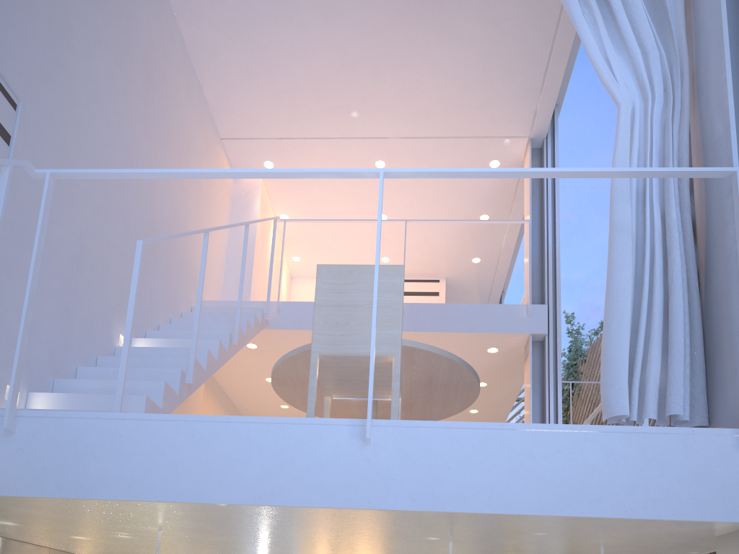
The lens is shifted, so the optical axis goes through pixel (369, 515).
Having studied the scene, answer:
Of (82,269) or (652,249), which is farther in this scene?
(82,269)

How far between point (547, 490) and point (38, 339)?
1623mm

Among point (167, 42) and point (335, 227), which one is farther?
point (335, 227)

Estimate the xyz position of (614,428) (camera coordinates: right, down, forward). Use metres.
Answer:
(0.43, -0.15, 1.03)

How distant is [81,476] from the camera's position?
1.08 metres

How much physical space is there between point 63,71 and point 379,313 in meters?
1.54

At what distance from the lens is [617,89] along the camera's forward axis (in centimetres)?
130

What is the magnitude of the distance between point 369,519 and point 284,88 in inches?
116

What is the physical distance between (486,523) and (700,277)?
70 cm

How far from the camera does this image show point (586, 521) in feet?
3.45

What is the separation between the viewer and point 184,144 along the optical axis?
9.45 ft

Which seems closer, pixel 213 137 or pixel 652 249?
pixel 652 249

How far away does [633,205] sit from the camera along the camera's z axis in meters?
1.25

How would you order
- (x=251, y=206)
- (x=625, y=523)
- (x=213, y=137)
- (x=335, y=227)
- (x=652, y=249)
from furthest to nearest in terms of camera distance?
1. (x=335, y=227)
2. (x=251, y=206)
3. (x=213, y=137)
4. (x=652, y=249)
5. (x=625, y=523)

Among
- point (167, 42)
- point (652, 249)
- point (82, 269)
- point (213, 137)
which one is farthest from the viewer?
point (213, 137)

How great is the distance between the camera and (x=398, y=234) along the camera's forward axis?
4129mm

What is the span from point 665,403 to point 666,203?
16.7 inches

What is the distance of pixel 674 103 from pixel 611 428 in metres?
0.82

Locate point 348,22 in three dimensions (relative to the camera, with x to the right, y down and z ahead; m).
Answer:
(-0.09, -2.25, 2.70)

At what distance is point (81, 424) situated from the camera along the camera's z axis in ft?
3.59

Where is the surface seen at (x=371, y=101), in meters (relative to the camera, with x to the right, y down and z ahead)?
(0.01, -2.17, 3.10)

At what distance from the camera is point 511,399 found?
3923mm

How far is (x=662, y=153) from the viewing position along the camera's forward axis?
1.28 m
